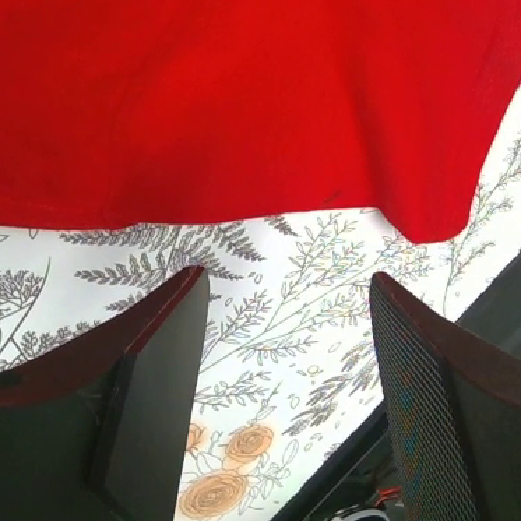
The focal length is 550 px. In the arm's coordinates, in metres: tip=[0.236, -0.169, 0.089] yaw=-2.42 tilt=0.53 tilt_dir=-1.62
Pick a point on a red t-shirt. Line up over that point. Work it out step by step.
Red t-shirt: pixel (91, 49)
Spot straight below the gripper: (213, 175)
Offset right in the image ≈ -0.037 m
Offset up in the image ≈ 0.051 m
Image right, in the arm's axes = (cos(yaw), sin(yaw)) = (cos(-2.42), sin(-2.42)) = (-0.751, -0.661)
Image up, in the arm's axes = (-sin(yaw), cos(yaw)) = (0.661, -0.751)
Move = offset right × image right + offset up × image up = -0.037 × (-0.751, -0.661) + 0.051 × (0.661, -0.751) = (0.061, -0.014) m
Target = tip + move = (0.236, -0.169) + (0.061, -0.014) = (0.297, -0.183) m
Length of the move = √(0.061² + (-0.014)²) = 0.063 m
Lined up before the move (within 0.02 m)? 0.063 ≥ 0.02, so no
